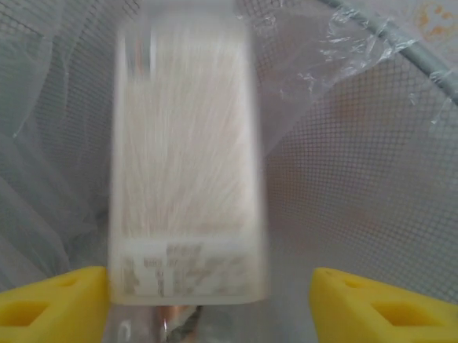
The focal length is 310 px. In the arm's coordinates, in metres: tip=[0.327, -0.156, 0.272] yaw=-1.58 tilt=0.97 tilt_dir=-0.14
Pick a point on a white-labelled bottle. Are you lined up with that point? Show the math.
White-labelled bottle: pixel (187, 192)
Spot straight below the gripper: (211, 281)
Gap right in the picture ≈ -0.010 m
Gap up in the picture ≈ 0.022 m
Picture right, in the arm's axes = (cos(yaw), sin(yaw)) = (cos(-1.58), sin(-1.58)) = (-0.009, -1.000)
Picture up, in the arm's axes = (-sin(yaw), cos(yaw)) = (1.000, -0.009)
Move = gap right × picture right + gap up × picture up = -0.010 × (-0.009, -1.000) + 0.022 × (1.000, -0.009) = (0.022, 0.010) m
Goal = tip + move = (0.327, -0.156) + (0.022, 0.010) = (0.349, -0.146) m
Distance to move = √(0.022² + 0.010²) = 0.024 m
Lined up (within 0.02 m)? 0.024 ≥ 0.02, so no
